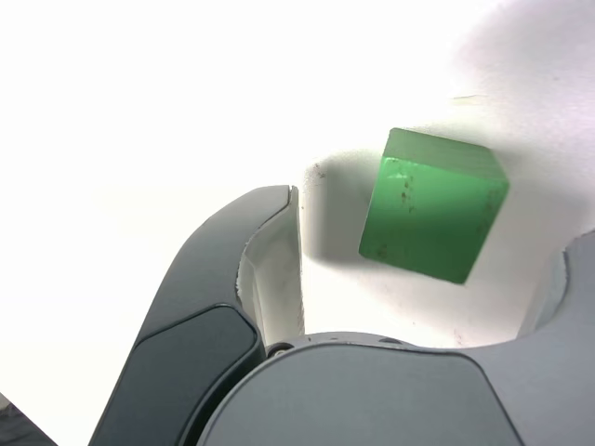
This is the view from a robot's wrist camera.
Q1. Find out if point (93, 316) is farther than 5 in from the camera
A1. Yes.

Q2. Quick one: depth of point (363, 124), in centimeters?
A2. 15.3

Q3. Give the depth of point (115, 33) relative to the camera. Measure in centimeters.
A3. 16.7

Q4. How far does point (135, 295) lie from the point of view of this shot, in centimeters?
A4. 24.9

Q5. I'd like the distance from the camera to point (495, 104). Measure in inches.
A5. 5.4

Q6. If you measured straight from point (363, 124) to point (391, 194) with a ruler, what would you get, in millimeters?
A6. 44

